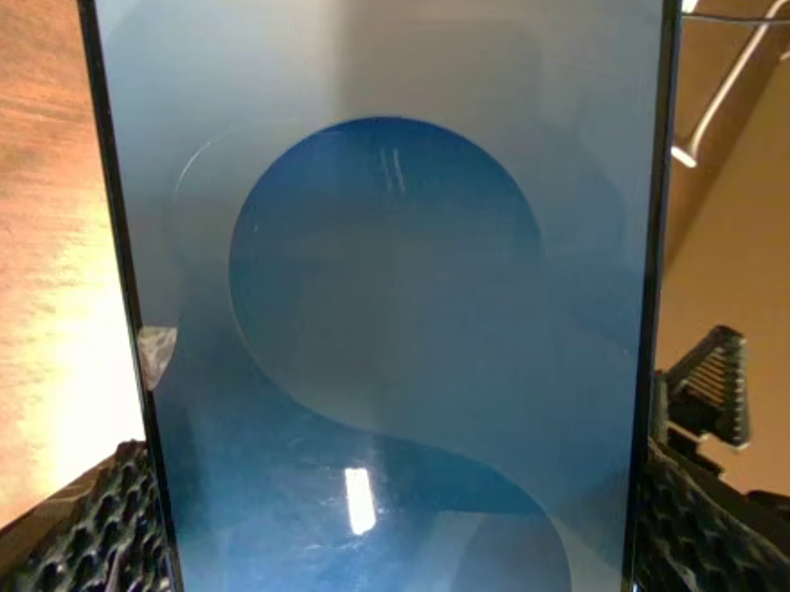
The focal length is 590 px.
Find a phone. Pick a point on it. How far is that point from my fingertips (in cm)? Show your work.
Where the fingertips would meet: at (397, 476), depth ≈ 9.5 cm
Phone: at (384, 105), depth ≈ 7.8 cm
Forward = object depth - fingertip depth = 7.8 - 9.5 = -1.7 cm
Right of the fingertips ≈ -0.2 cm
Down from the fingertips ≈ -5.6 cm
Total distance = sqrt(forward^2 + right^2 + down^2) = sqrt((-1.7)^2 + (-0.2)^2 + (-5.6)^2) = 5.9 cm
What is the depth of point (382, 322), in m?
0.085
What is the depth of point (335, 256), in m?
0.083
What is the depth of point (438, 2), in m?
0.075
